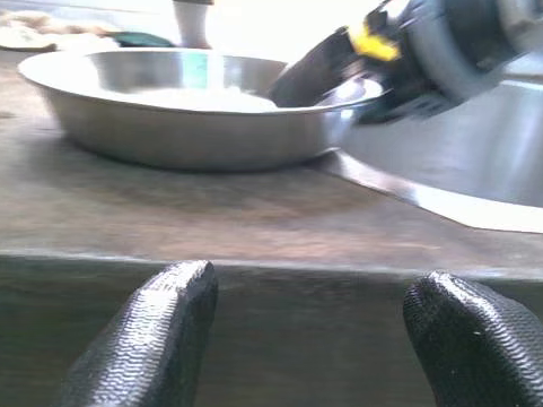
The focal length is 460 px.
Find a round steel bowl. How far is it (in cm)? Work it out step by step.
Location: (281, 140)
Edges: (46, 100), (355, 120)
Apparent size = √((355 - 46)² + (120 - 100)²) = 310 px
Actual size ≈ 14.2 cm
Distance = focal length × actual size / apparent size = 460 × 14.2 / 310 = 21.1 cm
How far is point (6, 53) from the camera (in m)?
0.458
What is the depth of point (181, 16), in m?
0.515
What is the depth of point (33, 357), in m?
0.158
